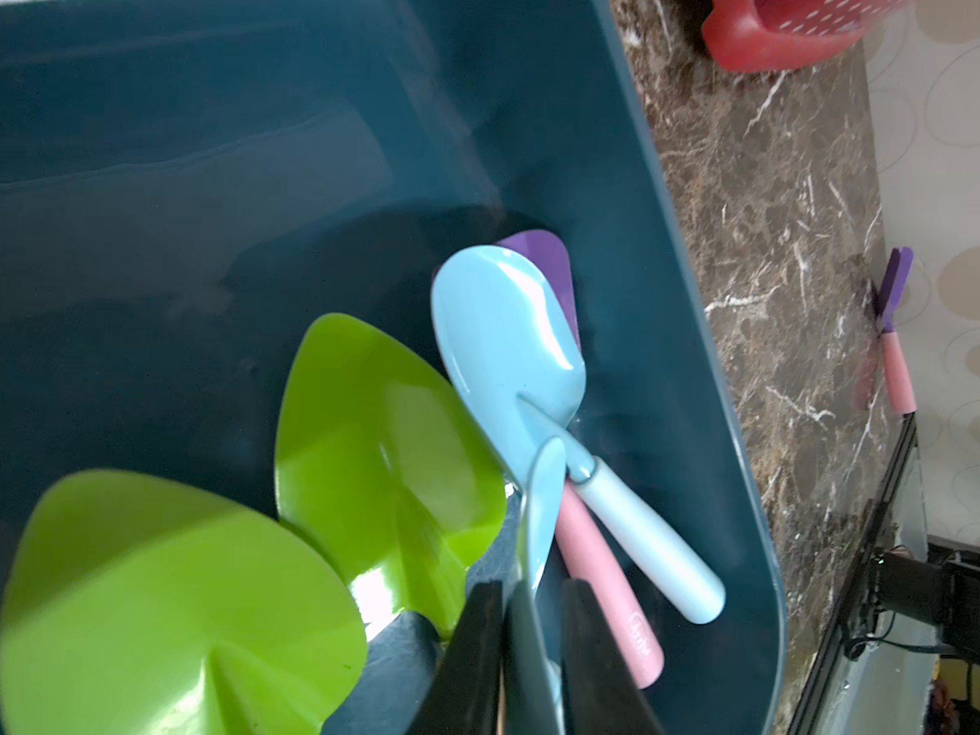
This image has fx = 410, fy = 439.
<question>Approach-axis distance from fingertips to the purple blade @ column 544, row 255, please.
A) 3.1cm
B) 10.3cm
C) 5.7cm</question>
<answer>B</answer>
<question>Compute the lateral displacement of the purple blade @ column 544, row 255 from the center of the fingertips.</question>
<answer>0.6cm to the right</answer>
<question>vertical distance from gripper axis to the purple blade @ column 544, row 255 (gripper frame)?
A) 5.1cm up
B) 5.1cm down</question>
<answer>A</answer>
